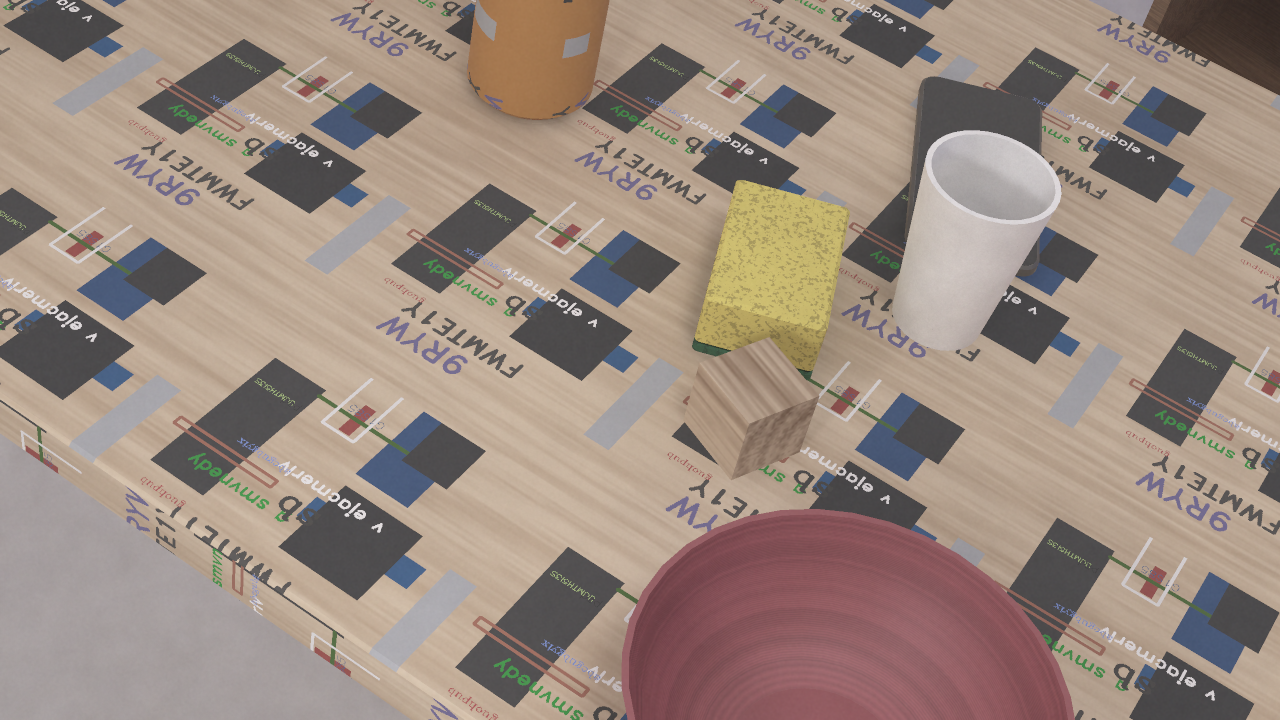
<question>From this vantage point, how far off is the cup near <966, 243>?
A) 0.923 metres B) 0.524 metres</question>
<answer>A)</answer>
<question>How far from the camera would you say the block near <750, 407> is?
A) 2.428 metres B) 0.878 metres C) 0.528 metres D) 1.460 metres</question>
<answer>B)</answer>
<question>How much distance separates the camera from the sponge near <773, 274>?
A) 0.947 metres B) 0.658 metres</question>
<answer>A)</answer>
